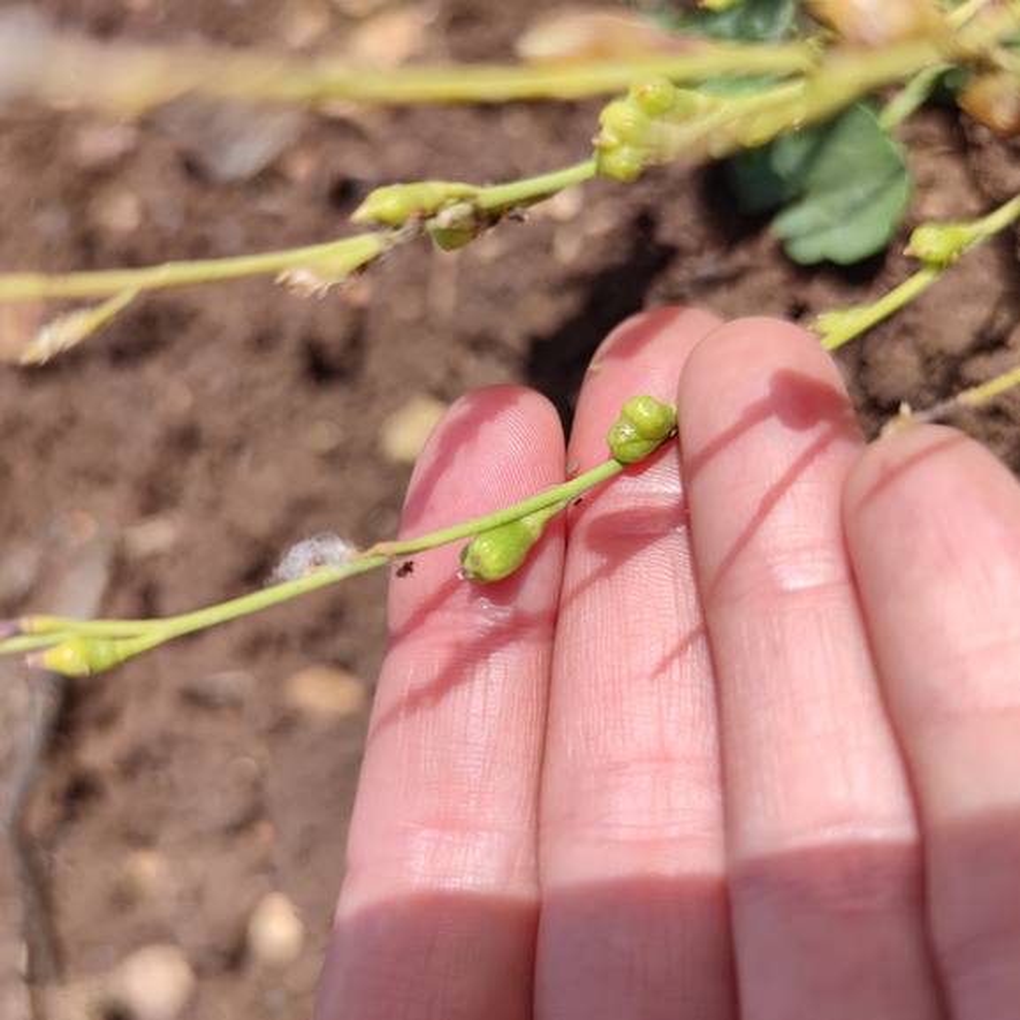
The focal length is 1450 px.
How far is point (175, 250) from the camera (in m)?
0.210
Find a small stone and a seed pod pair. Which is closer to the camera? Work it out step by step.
Small stone: pixel (326, 695), depth ≈ 20.9 cm
Seed pod pair: pixel (411, 202), depth ≈ 11.5 cm
Depths: 11.5 < 20.9
Closer to the camera: seed pod pair
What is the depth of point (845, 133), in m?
0.176
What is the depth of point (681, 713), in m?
0.162
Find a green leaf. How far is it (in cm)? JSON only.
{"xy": [828, 188], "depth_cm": 18.0}
